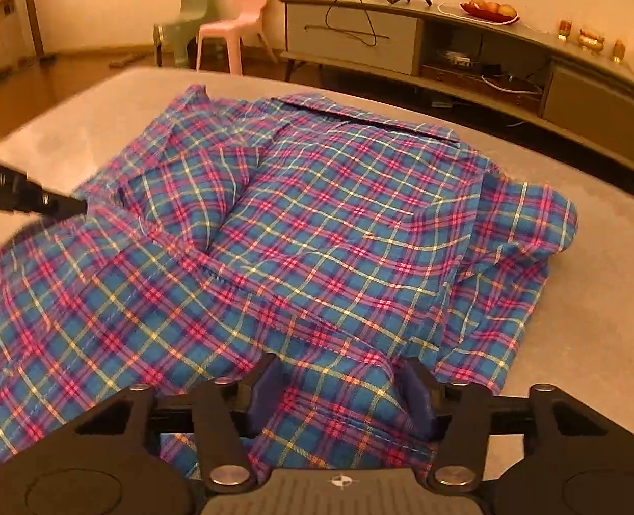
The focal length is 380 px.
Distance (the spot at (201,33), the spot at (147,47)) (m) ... 1.02
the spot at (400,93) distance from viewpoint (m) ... 1.44
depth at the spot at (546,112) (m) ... 1.02
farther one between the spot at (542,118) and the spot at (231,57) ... spot at (231,57)
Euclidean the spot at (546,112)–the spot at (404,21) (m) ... 0.57
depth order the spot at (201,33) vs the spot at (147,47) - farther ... spot at (147,47)
